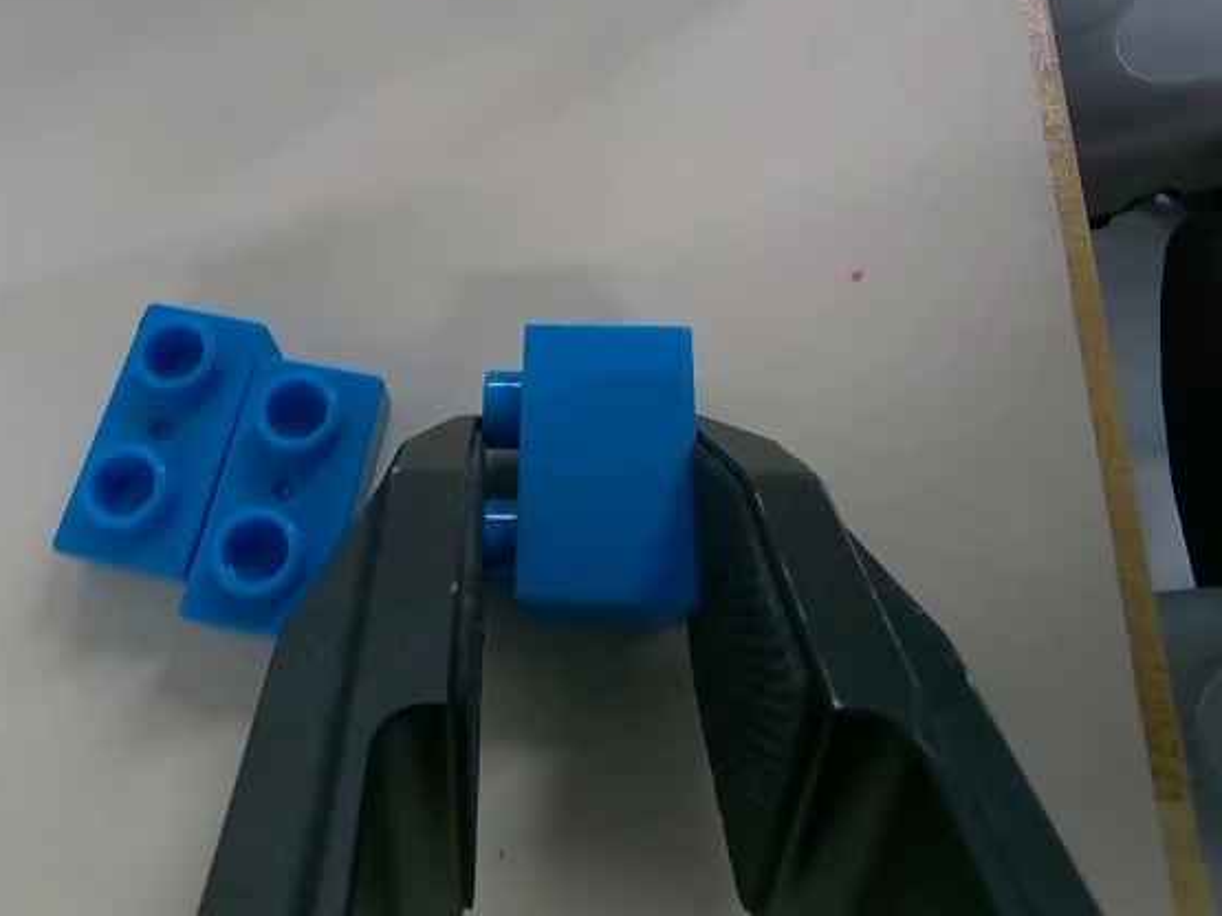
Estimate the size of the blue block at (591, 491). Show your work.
Real span ≈ 3.0 cm
Edges: (591, 324), (591, 611)
Apparent span = 611 − 324 = 287 px
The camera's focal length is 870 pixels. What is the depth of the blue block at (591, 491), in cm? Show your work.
Distance from the camera = focal length × real span ÷ apparent span = 870 × 3.0 ÷ 287 = 9.1 cm
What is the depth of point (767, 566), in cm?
6.9
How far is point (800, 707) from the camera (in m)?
0.061
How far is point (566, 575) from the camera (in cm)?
8.4
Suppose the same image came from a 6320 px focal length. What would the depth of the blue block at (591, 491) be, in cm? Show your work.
Distance from the camera = focal length × real span ÷ apparent span = 6320 × 3.0 ÷ 287 = 66.1 cm
